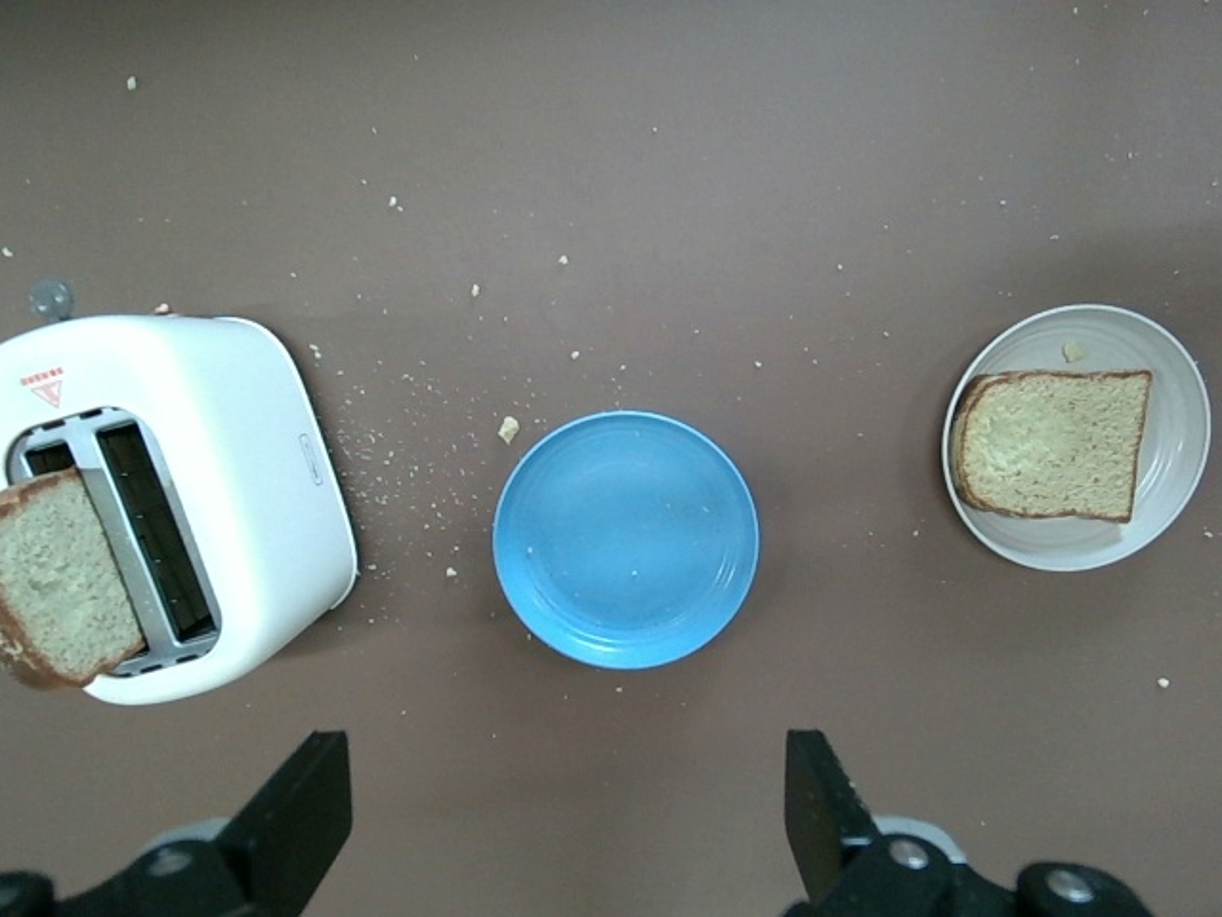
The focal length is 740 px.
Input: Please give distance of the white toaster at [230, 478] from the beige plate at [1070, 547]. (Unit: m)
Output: Approximately 0.58 metres
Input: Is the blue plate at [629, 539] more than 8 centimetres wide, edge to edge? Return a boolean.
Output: True
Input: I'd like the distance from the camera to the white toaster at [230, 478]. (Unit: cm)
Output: Approximately 42 centimetres
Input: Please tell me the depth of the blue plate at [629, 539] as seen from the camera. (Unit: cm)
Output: Approximately 57 centimetres
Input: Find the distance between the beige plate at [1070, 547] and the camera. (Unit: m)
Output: Approximately 0.56 metres
